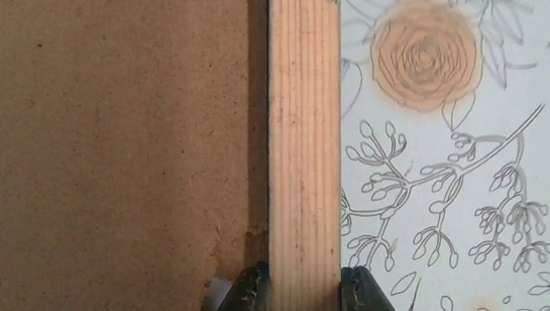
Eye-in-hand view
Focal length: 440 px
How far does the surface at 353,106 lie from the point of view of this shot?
6.0 in
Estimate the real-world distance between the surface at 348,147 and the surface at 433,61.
1.7 in
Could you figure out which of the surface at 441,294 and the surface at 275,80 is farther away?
the surface at 441,294
